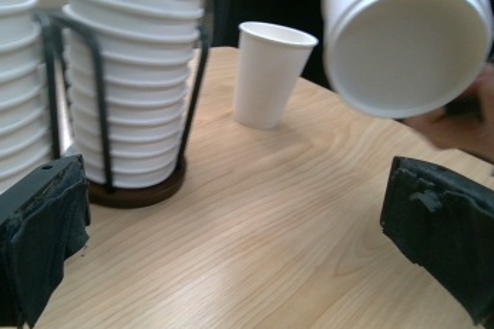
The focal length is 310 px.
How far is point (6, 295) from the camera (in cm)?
6.1
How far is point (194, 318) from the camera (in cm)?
17.9
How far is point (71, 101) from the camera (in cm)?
21.6
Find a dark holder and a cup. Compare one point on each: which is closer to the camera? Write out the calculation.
Dark holder: at (110, 195), depth ~ 23.4 cm
Cup: at (275, 46), depth ~ 31.8 cm
Compare the depths: 23.4 < 31.8
Closer: dark holder
